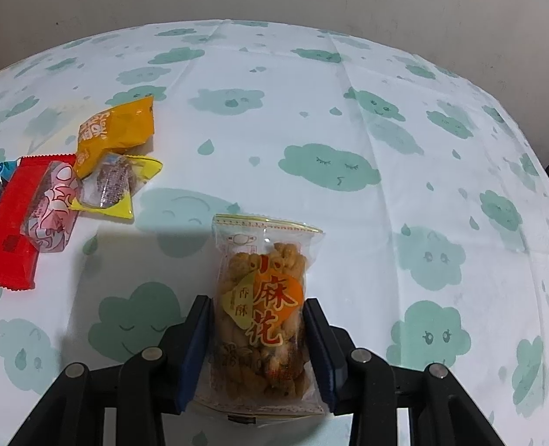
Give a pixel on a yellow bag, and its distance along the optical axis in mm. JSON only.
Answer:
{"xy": [117, 132], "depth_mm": 152}

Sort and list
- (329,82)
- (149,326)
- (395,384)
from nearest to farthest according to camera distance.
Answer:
(395,384) → (149,326) → (329,82)

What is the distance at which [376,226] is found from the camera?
161 millimetres

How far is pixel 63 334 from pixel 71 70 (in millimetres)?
375

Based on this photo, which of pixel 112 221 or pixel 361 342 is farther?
pixel 112 221

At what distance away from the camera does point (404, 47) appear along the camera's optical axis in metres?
0.846

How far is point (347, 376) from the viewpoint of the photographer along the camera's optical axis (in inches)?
2.68

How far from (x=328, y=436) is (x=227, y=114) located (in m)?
0.229

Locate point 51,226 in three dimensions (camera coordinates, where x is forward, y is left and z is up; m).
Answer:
(0.111, 0.123, 0.000)

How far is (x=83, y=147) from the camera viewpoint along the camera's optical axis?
0.149 m

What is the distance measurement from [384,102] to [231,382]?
0.930 feet

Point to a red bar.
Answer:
(11, 232)

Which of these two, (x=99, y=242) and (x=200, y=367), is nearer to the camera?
(x=200, y=367)

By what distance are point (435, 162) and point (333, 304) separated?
17.0 centimetres

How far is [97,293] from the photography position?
0.118 meters

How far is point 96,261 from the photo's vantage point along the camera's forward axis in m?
0.128

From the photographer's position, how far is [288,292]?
0.105 meters

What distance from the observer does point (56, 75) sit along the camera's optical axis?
0.254 meters

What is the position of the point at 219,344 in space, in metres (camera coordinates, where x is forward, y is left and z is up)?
(0.095, 0.021, -0.047)
